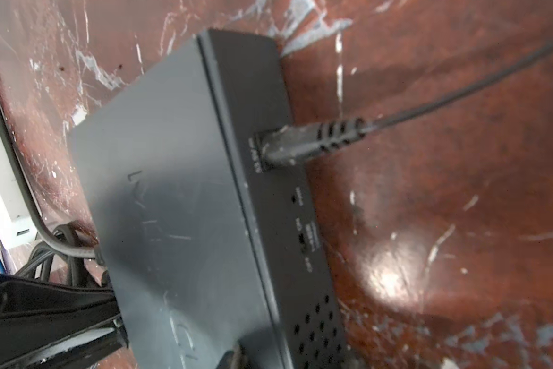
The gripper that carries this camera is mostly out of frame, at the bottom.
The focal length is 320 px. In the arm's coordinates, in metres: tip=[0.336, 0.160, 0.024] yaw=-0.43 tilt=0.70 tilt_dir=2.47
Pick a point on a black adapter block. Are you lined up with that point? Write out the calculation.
Black adapter block: pixel (208, 233)
Where the gripper would land if lowered straight down: (283, 364)
Offset right in the picture ≈ -0.019 m
Offset up in the picture ≈ 0.037 m
Picture right, in the arm's axes = (cos(yaw), sin(yaw)) = (cos(-0.43), sin(-0.43)) = (0.909, -0.417)
Picture up, in the arm's axes = (-sin(yaw), cos(yaw)) = (0.417, 0.909)
Move = offset right · picture right + offset up · picture up = -0.019 · (0.909, -0.417) + 0.037 · (0.417, 0.909) = (-0.002, 0.042) m
Goal = tip + move = (0.336, 0.160) + (-0.002, 0.042) = (0.334, 0.202) m
Length of the move = √((-0.002)² + 0.042²) = 0.042 m
Lined up (within 0.02 m)? 0.042 ≥ 0.02, so no
